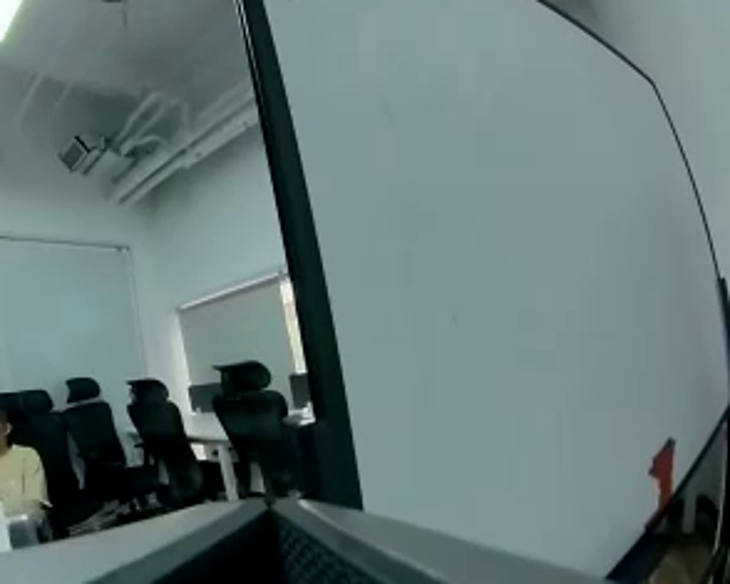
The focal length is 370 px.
**Question:** Hey, which is nearer the camera, pixel column 564, row 326 or pixel column 227, row 272?
**Answer:** Pixel column 564, row 326.

**Question:** How distant is pixel column 28, row 68 from pixel column 177, row 289?
**Answer:** 2.23 meters.

**Question:** Which is nearer in depth, pixel column 522, row 349 or pixel column 23, row 65?
**Answer:** Pixel column 522, row 349.

**Question:** Is pixel column 306, row 135 farther from the camera than pixel column 28, row 68, or is it the other way around?
**Answer:** Pixel column 28, row 68.

**Question:** Let me check the distance from pixel column 564, row 326 to pixel column 306, row 135.
**Answer:** 0.27 meters.

